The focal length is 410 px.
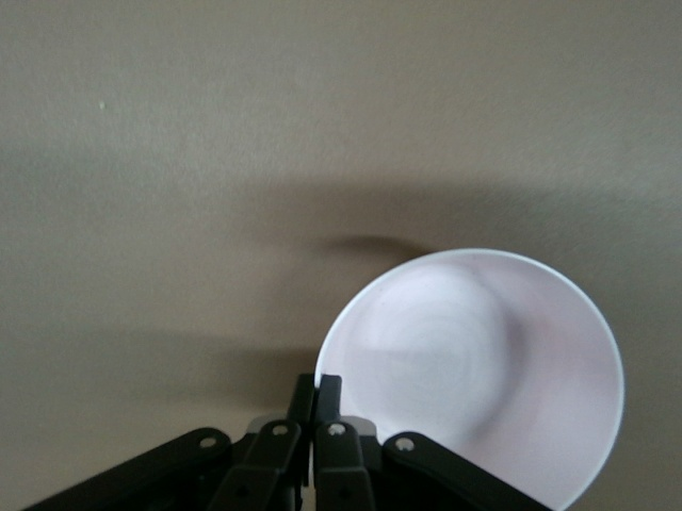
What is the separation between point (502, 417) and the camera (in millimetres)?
178

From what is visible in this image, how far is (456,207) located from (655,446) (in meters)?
0.160

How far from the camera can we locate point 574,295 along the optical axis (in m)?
0.148

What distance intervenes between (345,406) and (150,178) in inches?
5.10

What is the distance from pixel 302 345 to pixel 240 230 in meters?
0.059

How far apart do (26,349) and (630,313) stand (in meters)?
0.278

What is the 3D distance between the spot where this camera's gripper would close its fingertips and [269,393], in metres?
0.038

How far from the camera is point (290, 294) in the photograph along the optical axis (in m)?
0.184

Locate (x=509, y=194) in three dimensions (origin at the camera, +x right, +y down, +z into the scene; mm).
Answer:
(72, -29, 180)

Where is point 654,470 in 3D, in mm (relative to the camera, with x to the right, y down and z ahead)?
(157, 106, 207)

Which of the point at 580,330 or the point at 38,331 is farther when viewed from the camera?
the point at 38,331

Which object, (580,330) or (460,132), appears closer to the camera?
(580,330)

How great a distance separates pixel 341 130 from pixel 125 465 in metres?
0.138

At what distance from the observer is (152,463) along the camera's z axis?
104mm

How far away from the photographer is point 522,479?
0.523 feet

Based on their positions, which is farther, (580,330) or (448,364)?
(448,364)

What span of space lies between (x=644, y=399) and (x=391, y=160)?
6.69 inches

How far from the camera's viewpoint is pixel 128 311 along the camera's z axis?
0.601ft

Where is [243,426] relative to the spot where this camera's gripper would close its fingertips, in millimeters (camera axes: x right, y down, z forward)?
(-38, 17, 31)

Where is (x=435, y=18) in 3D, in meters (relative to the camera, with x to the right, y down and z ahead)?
(0.037, -0.098, 0.166)

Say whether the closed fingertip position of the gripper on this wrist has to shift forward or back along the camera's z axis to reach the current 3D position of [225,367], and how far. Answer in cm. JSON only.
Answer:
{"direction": "forward", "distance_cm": 2.5}

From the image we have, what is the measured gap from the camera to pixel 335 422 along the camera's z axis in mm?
124

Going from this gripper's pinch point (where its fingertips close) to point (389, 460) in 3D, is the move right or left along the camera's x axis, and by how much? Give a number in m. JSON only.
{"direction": "right", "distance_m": 0.022}

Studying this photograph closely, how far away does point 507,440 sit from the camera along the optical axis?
0.172m

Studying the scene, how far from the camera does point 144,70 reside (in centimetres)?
16.5
